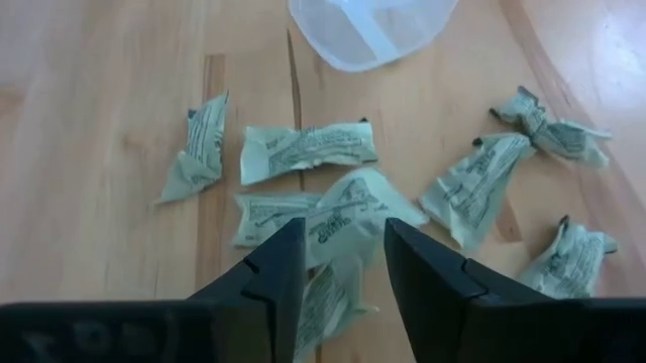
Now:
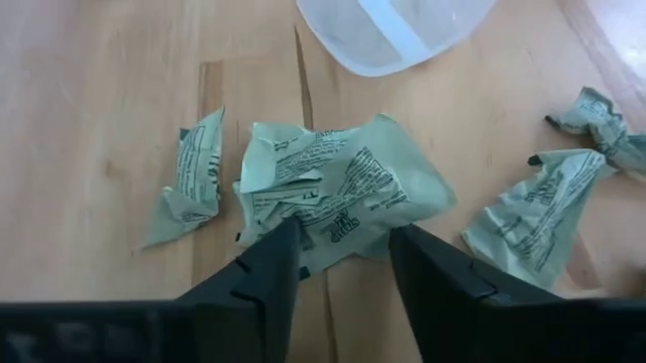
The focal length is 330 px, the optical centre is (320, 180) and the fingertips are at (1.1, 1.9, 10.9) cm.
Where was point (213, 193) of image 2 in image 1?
[217, 160]
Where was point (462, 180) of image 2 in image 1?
[421, 157]
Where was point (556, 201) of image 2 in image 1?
[488, 171]
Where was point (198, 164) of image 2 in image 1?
[205, 137]
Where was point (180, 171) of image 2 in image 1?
[190, 142]
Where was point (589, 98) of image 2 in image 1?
[521, 94]
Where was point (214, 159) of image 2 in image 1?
[218, 134]
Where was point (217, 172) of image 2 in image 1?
[220, 145]
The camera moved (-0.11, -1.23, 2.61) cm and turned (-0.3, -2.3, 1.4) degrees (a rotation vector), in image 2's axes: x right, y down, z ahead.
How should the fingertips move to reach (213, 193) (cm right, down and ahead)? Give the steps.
Match in image 1: (217, 160)
Lens distortion: small
Corrected for the turn = (217, 160) rotated by (0.3, 2.3, -1.4) degrees = (231, 161)
Disparity in y = 161 - 193 = -32 px
Pixels from centre = 161 - 180 = -19 px
Depth = (focal length × move down - pixels from centre × move ahead) / disparity = (330 × (-1.23) - (-19) × 2.61) / (-32) = (-405.9 - (-49.59)) / (-32) = -356.31 / (-32) = 11.1 cm
Right of the camera = (x - centre x) × depth / focal length = (213 - 320) × 11.1 / 330 = -3.6 cm
Down from the camera = (y - centre y) × depth / focal length = (193 - 180) × 11.1 / 330 = 0.4 cm
Offset = (right, down, depth) - fingertips = (-3.6, 0.4, 11.1) - (1.1, 1.9, 10.9) = (-4.7, -1.5, 0.2) cm
Between the fingers? maybe
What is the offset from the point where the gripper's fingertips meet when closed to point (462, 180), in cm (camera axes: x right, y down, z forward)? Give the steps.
Match in image 1: (421, 157)
Lens distortion: small
Corrected for the turn = (421, 157) rotated by (0.3, 2.3, -1.4) degrees = (435, 152)
Disparity in y = 152 - 180 = -28 px
Pixels from centre = 152 - 180 = -28 px
Depth = (focal length × move down - pixels from centre × move ahead) / disparity = (330 × (-1.23) - (-28) × 2.61) / (-28) = (-405.9 - (-73.08)) / (-28) = -332.82 / (-28) = 11.9 cm
Right of the camera = (x - centre x) × depth / focal length = (462 - 320) × 11.9 / 330 = 5.1 cm
Down from the camera = (y - centre y) × depth / focal length = (180 - 180) × 11.9 / 330 = 0.0 cm
Offset = (right, down, depth) - fingertips = (5.1, 0.0, 11.9) - (1.1, 1.9, 10.9) = (4.0, -1.9, 1.0) cm
Between the fingers? no
